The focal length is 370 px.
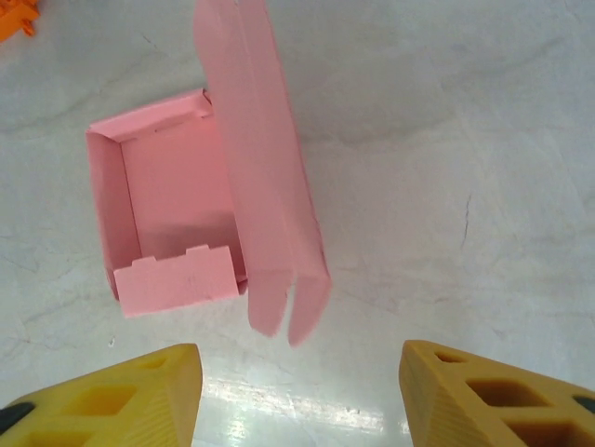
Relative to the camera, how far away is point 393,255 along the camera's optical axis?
0.298 metres

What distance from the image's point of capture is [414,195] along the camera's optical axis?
0.296m

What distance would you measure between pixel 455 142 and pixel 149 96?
27.2 cm

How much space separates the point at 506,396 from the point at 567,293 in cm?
26.5

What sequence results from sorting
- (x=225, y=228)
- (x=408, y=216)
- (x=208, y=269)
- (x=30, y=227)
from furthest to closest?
(x=30, y=227), (x=225, y=228), (x=408, y=216), (x=208, y=269)

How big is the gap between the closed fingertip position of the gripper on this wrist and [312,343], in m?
0.223

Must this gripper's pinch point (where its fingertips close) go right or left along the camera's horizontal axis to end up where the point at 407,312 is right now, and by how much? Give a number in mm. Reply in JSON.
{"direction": "right", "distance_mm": 91}

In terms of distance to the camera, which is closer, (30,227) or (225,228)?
(225,228)

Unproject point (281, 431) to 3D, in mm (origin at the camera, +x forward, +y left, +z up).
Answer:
(308, 10, -175)

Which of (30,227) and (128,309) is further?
(30,227)

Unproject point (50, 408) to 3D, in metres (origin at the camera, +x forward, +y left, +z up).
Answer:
(0.062, 0.042, -0.032)

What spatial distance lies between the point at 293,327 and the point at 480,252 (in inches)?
6.40

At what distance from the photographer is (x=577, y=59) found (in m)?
0.280

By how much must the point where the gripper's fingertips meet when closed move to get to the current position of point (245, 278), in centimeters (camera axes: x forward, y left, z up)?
(19.8, 3.9, -0.8)

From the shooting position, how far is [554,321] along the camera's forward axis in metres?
0.277

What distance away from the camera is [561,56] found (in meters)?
0.281

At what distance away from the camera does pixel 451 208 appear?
29.1 centimetres

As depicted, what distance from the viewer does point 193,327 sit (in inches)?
12.72

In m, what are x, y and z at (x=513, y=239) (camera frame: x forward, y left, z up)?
(0.283, -0.172, -0.012)

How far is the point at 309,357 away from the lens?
306 mm

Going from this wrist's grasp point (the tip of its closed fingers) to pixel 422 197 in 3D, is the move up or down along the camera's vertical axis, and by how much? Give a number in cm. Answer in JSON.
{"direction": "up", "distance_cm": 5.7}

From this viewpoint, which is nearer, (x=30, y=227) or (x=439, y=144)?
(x=439, y=144)

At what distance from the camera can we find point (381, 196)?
30.0 cm

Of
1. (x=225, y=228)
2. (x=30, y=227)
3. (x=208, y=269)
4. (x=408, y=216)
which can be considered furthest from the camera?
(x=30, y=227)

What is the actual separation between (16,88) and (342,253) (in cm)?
35.9

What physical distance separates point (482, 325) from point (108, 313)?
1.067ft

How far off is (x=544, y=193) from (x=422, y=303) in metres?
0.127
